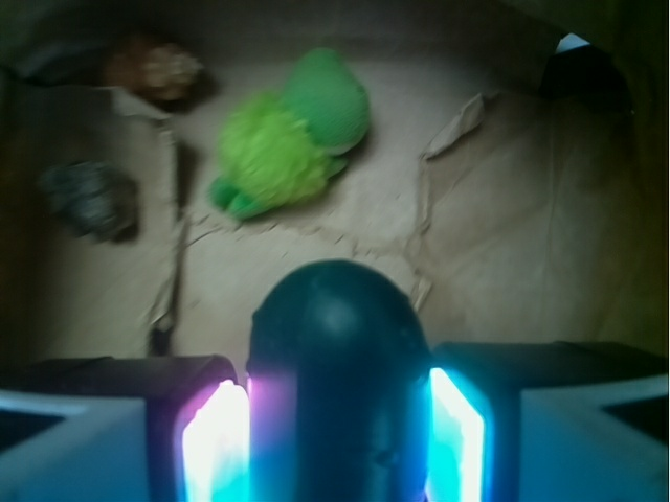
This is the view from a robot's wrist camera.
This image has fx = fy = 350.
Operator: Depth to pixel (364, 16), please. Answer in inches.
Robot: approx. 5.2 inches
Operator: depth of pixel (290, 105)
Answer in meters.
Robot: approx. 0.123 meters
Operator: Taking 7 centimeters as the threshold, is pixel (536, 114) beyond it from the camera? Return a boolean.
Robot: true
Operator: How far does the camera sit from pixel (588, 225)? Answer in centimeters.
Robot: approx. 12.5 centimeters
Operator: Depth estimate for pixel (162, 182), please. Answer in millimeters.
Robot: approx. 145 millimeters
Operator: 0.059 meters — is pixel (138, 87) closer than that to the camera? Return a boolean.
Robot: false
